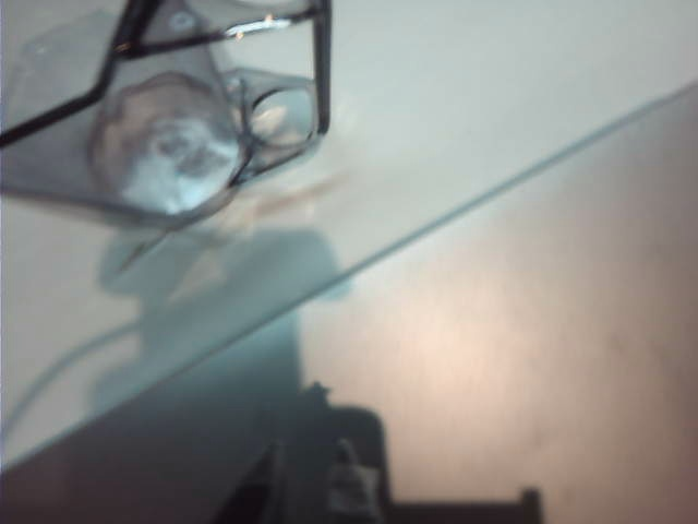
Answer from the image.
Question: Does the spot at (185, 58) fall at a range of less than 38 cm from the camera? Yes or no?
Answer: Yes.

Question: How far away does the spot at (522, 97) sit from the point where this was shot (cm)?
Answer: 18.9

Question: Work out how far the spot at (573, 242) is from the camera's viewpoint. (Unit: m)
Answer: 0.161

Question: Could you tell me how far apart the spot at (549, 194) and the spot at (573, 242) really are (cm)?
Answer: 1.7

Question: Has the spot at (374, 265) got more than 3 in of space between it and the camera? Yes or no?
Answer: Yes.

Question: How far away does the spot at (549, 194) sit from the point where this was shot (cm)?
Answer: 16.2

